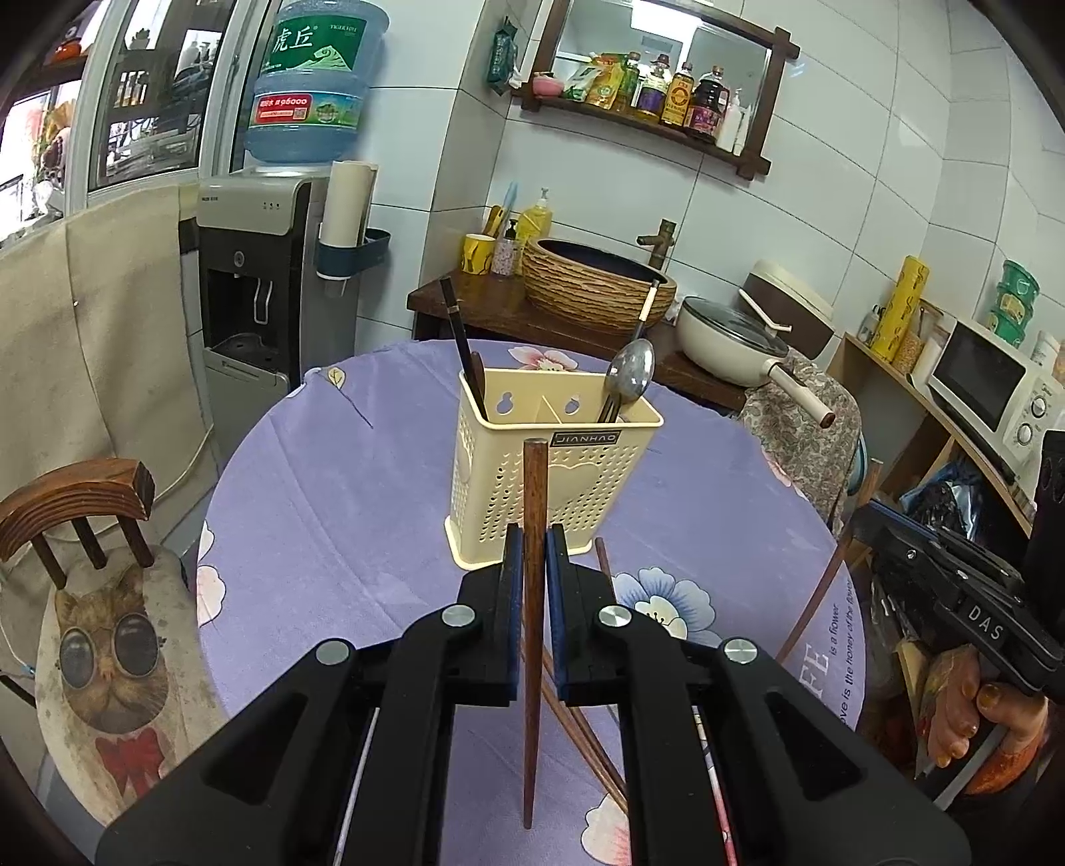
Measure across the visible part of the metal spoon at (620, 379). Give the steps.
Physical size ~ 3.5 cm
Endpoints: (605, 377), (647, 385)
Apparent size = sqrt((647 - 605)**2 + (385 - 377)**2) = 43 px
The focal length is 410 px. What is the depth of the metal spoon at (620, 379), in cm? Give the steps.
Distance = focal length * physical size / apparent size = 410 * 3.5 / 43 = 33.4 cm
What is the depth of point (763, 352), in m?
0.761
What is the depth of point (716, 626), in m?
0.326
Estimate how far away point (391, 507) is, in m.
0.361
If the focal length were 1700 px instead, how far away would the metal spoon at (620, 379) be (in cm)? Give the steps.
Distance = focal length * physical size / apparent size = 1700 * 3.5 / 43 = 138.4 cm
